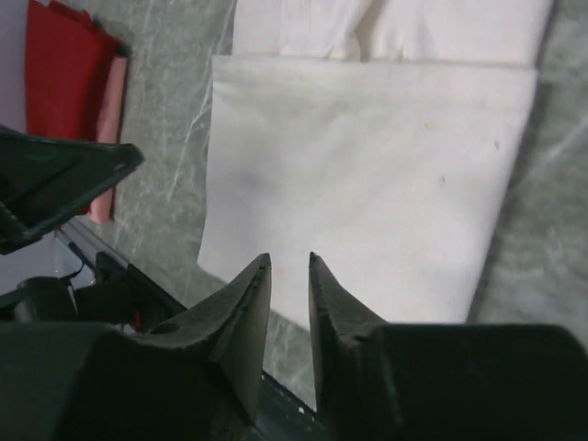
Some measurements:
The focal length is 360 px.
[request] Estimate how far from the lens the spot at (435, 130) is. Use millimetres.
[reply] around 214 millimetres
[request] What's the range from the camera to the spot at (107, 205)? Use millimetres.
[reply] around 520 millimetres
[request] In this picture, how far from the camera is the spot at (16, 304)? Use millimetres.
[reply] around 393 millimetres
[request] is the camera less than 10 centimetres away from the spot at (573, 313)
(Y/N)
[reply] N
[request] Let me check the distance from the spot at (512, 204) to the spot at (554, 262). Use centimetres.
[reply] around 3.8 centimetres
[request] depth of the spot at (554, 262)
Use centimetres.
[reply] around 19.8 centimetres
